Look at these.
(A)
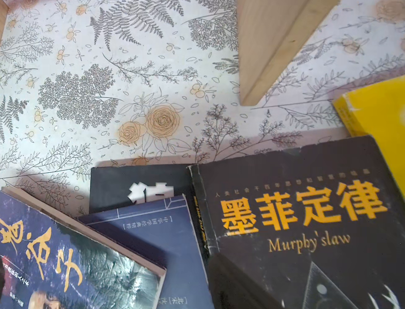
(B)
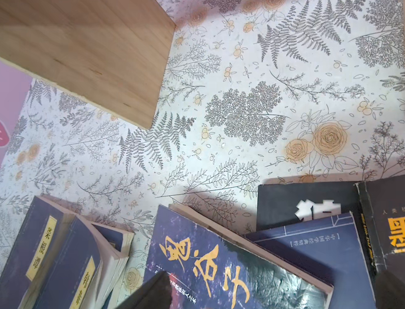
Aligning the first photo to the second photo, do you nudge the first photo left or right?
right
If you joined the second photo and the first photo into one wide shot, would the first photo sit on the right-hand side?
yes
